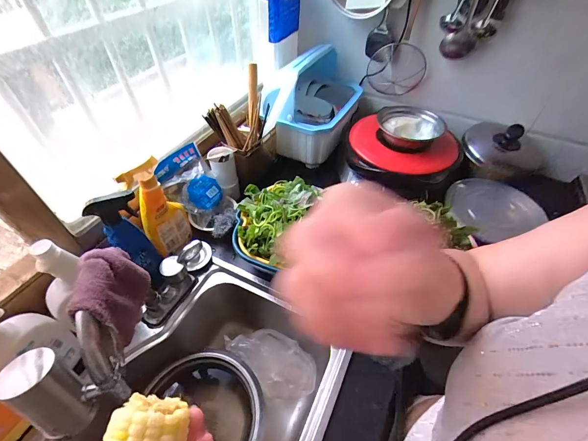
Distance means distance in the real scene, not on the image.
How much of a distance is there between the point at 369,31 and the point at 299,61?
22.8 cm

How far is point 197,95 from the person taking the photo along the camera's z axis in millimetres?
1103

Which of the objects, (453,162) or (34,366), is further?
(453,162)

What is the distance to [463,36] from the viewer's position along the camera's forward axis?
31.14 inches

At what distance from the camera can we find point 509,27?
0.780 metres

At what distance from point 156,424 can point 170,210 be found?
0.500 metres

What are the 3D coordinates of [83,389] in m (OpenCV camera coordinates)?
(-0.256, 0.205, 0.357)

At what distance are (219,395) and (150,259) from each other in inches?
14.36

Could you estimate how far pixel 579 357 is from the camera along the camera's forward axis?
0.610 ft

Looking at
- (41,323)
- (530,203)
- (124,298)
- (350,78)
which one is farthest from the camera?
(350,78)

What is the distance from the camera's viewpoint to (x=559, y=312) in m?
0.206

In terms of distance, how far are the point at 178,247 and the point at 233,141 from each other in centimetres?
29.9

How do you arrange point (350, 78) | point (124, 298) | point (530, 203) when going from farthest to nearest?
1. point (350, 78)
2. point (530, 203)
3. point (124, 298)

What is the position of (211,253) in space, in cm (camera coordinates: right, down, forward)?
(-19.7, 7.8, 70.2)

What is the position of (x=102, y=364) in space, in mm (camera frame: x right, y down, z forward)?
(-228, 171, 350)

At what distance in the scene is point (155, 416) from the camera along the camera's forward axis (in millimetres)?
197

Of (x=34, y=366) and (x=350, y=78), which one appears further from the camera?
(x=350, y=78)

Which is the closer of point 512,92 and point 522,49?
point 522,49

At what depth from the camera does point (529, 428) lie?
0.630ft

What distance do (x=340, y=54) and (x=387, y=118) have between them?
0.819 ft

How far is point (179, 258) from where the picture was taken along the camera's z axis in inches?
23.37

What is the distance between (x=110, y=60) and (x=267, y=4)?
0.398 metres

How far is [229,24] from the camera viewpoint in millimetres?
868
